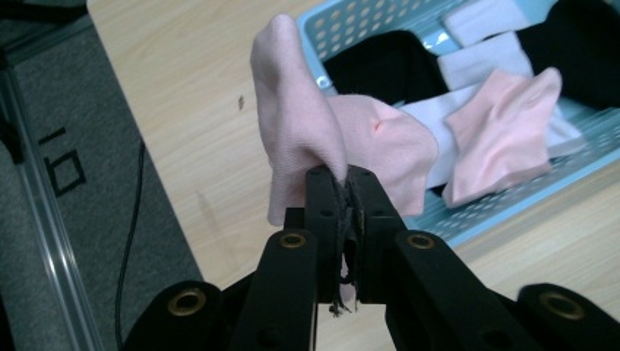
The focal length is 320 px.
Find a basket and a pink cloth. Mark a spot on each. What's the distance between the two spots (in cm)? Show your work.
Basket: pixel (341, 22), depth ≈ 28.0 cm
Pink cloth: pixel (497, 126), depth ≈ 26.8 cm
Difference in the image plane ≈ 16.2 cm
Depth difference = 28.0 − 26.8 = 1.2 cm
Total distance = √(difference in the image plane² + depth difference²) = √(16.2² + 1.2²) = 16.2 cm
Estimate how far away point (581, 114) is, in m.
0.304
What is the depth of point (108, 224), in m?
0.988
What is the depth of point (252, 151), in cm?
32.8
